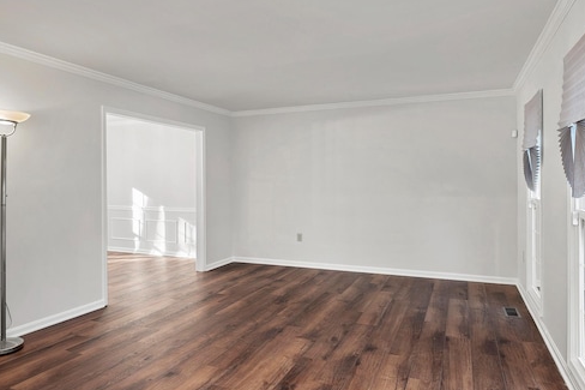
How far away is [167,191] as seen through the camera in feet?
25.4

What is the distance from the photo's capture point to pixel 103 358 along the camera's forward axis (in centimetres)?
308

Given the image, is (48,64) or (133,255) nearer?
(48,64)

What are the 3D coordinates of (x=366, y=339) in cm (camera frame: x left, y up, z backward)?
(-61, -119, -352)

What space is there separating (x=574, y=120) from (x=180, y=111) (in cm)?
455

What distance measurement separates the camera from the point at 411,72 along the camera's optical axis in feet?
14.9

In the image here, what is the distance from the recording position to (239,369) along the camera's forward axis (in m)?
2.92

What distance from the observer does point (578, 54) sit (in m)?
2.33

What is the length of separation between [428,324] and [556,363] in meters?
1.09

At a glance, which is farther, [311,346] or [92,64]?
[92,64]

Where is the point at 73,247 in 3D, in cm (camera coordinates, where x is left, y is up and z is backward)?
(214, -52, -408)

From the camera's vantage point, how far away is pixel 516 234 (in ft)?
17.7

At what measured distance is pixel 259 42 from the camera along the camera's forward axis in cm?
350

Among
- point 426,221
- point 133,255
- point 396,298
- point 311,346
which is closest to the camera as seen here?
point 311,346

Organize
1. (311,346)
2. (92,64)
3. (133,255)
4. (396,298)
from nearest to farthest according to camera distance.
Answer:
(311,346) < (92,64) < (396,298) < (133,255)

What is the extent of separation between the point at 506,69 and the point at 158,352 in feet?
13.9

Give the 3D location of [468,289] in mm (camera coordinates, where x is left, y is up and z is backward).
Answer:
(-2101, -1141, -5179)

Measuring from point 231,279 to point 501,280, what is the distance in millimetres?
3474

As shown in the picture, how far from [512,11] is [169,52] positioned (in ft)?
8.64

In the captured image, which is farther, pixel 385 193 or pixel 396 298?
pixel 385 193

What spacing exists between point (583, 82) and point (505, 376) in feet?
6.12

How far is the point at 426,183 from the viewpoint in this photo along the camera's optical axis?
5.83m

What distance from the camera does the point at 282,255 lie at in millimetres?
6707
